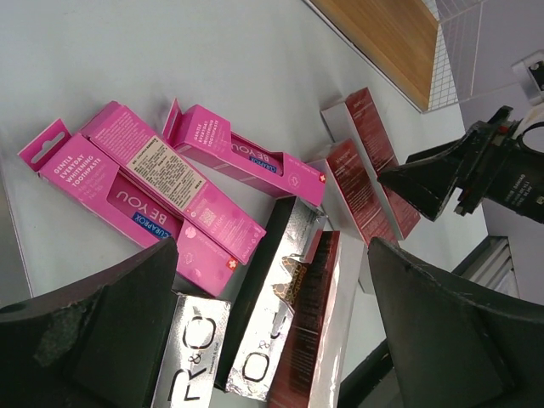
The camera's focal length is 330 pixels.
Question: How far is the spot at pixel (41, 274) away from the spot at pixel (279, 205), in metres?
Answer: 0.211 metres

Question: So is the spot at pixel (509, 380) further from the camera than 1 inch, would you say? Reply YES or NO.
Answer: YES

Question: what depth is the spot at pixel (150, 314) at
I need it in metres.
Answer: 0.119 metres

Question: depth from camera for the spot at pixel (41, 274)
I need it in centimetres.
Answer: 23.2 centimetres

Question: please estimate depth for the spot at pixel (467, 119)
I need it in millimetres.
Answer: 702 millimetres

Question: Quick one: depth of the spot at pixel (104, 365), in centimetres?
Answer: 8.7 centimetres

